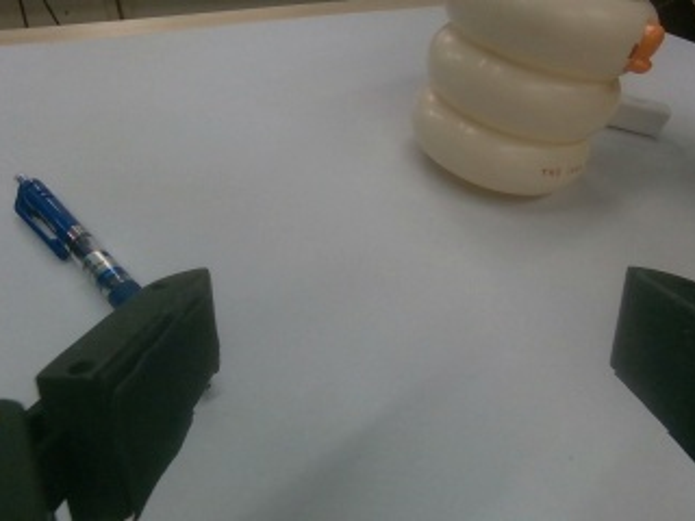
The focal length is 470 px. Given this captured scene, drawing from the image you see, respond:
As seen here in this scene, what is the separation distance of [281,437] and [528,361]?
3.84 inches

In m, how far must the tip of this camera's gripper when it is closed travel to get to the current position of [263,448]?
0.07

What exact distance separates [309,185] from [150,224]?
3.15 inches

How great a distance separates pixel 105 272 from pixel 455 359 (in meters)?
0.14

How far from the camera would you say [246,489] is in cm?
13.9

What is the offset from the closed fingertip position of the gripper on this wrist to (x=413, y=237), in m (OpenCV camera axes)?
(0.017, -0.019, 0.115)

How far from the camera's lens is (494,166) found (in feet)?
0.78

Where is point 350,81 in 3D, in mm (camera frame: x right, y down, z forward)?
(3, -133, 349)

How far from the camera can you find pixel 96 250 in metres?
0.19

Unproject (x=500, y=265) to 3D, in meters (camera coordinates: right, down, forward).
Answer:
(0.072, 0.003, 0.218)

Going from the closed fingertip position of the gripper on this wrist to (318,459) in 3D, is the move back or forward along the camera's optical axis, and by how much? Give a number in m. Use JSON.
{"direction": "forward", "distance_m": 0.034}

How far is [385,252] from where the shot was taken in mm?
218

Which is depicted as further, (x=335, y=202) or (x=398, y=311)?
(x=335, y=202)

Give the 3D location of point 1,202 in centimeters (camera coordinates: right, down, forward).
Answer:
(-15.8, -2.6, 22.2)

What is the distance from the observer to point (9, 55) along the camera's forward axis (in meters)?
0.33

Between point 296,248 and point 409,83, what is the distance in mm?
203

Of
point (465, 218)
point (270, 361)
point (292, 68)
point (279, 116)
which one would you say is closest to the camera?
point (270, 361)

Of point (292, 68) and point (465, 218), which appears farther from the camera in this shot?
point (292, 68)

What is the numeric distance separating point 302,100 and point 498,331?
21.1 cm

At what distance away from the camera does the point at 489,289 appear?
0.21 meters

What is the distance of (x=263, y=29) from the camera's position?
0.41 metres

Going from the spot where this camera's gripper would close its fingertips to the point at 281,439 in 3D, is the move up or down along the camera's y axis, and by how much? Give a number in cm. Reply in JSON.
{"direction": "down", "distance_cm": 5.0}

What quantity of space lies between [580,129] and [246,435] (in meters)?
0.21

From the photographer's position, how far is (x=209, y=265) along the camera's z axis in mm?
204

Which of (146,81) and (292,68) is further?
(292,68)

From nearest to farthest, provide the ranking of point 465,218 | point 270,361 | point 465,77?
point 270,361 → point 465,77 → point 465,218

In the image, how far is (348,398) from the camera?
163 mm
